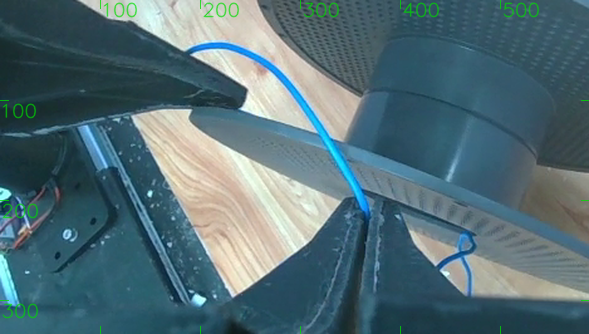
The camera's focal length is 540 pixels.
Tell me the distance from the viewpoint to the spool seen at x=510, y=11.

Around 15.0 cm.

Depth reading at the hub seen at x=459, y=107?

Around 18.1 cm.

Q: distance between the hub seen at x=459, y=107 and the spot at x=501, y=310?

Around 15.9 cm.

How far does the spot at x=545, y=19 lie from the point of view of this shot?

Around 14.6 cm.

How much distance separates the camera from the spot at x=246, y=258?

Around 38.4 cm.

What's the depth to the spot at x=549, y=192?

Around 29.1 cm.

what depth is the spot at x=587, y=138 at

Around 20.0 cm.

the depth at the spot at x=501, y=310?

Around 3.2 cm.

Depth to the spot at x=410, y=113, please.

Around 18.9 cm.

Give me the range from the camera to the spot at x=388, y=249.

Around 10.2 cm.

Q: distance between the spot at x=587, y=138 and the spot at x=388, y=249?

Around 14.2 cm.

